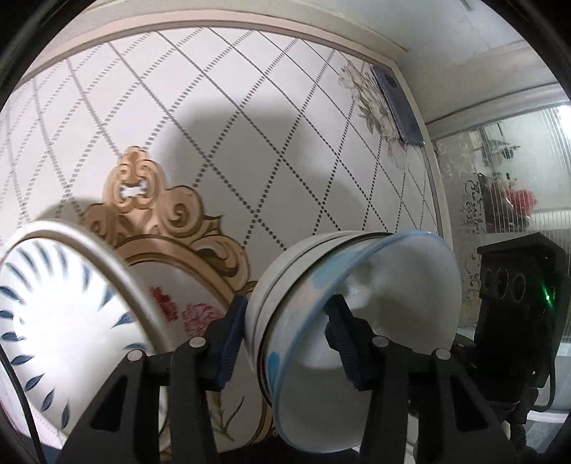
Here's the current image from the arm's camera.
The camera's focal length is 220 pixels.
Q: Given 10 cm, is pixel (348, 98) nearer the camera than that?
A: no
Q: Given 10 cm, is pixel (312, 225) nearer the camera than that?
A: no
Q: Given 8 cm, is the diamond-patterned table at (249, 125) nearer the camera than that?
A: no
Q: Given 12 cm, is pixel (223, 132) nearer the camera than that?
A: no
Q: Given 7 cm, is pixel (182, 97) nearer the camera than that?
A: no
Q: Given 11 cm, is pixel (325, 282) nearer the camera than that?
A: yes
